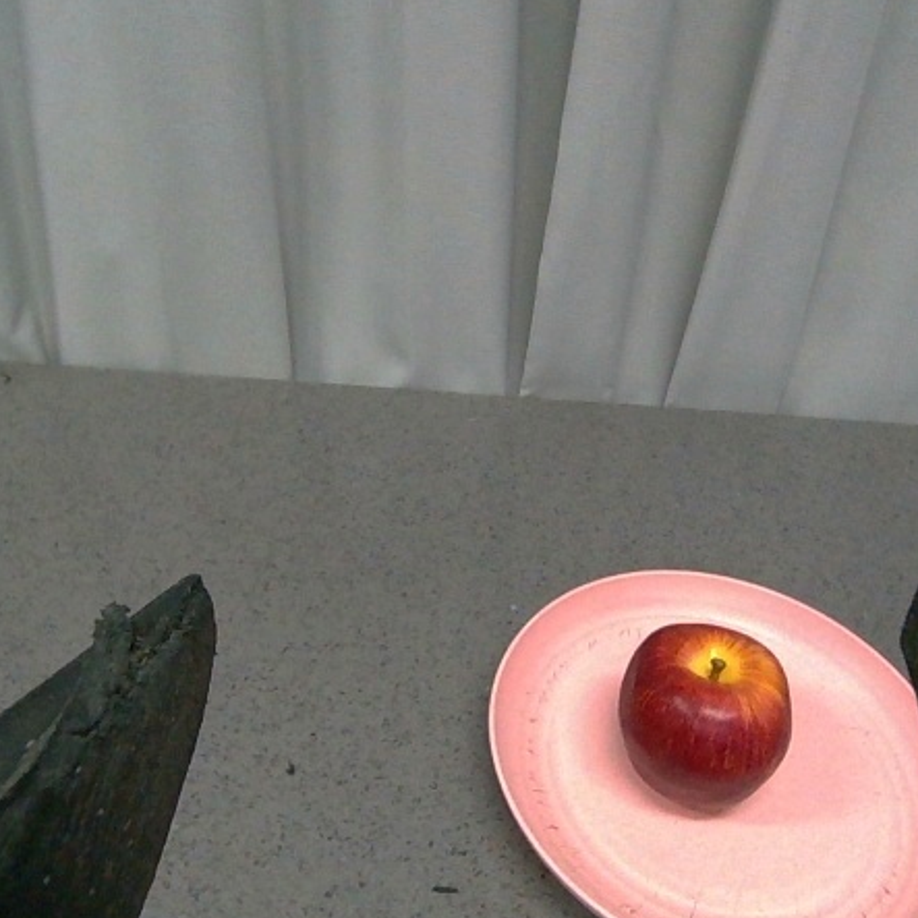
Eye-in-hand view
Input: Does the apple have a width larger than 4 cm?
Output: Yes.
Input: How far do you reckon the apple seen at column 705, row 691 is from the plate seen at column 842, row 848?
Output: 10.3 cm.
